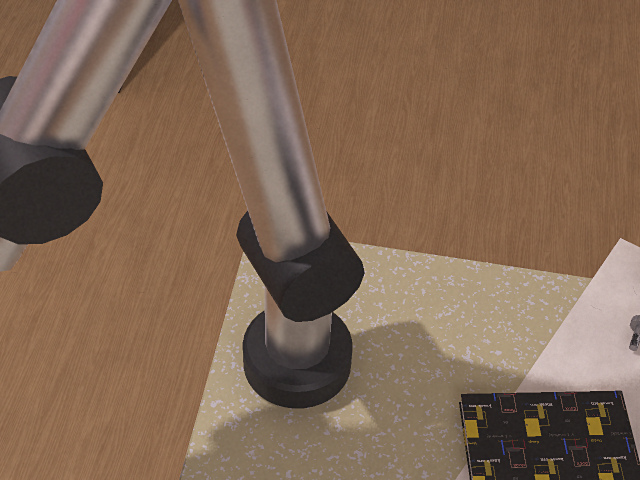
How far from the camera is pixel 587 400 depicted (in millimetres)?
1000

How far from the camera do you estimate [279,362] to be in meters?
0.989

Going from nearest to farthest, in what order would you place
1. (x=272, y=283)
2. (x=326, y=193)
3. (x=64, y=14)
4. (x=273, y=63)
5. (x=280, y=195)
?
(x=64, y=14) < (x=273, y=63) < (x=280, y=195) < (x=272, y=283) < (x=326, y=193)

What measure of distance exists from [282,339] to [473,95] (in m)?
1.366

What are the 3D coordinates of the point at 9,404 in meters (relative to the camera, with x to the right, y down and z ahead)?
(-0.478, 0.253, 1.752)

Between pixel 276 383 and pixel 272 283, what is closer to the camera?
pixel 272 283

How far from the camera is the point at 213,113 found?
2181 mm

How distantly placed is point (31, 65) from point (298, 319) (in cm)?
32.3

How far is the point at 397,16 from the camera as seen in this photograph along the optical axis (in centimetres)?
238.5

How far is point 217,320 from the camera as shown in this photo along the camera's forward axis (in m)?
1.866

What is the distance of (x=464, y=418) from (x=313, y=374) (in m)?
0.136

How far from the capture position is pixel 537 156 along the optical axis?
2130 mm

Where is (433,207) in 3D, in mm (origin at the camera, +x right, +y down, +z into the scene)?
(203, -58, 2040)

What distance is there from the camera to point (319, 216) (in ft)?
2.794

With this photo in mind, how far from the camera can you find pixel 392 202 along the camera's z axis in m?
2.045

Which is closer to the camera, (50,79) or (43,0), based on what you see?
(50,79)

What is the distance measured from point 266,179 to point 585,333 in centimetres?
41.8
